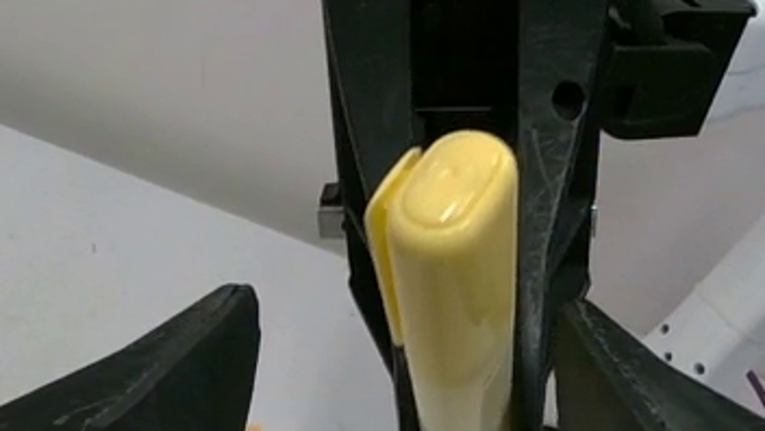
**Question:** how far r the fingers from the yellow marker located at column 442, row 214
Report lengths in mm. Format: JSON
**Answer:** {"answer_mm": 37}

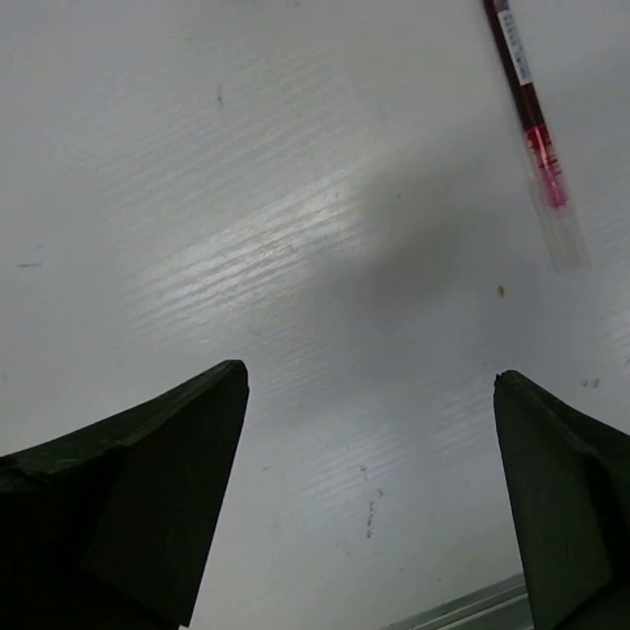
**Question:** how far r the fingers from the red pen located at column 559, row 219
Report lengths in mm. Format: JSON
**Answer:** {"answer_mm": 131}

